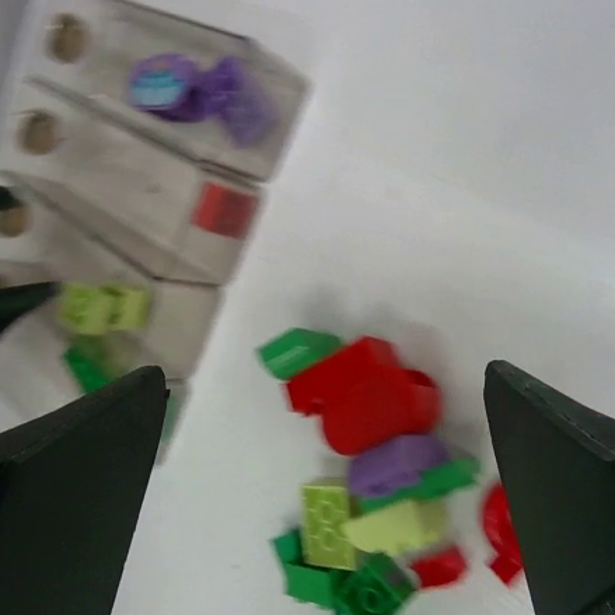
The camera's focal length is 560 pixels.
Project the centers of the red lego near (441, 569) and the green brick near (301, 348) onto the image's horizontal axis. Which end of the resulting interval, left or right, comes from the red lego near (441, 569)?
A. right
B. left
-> A. right
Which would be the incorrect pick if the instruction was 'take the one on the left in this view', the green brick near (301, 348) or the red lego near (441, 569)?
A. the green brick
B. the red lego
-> B. the red lego
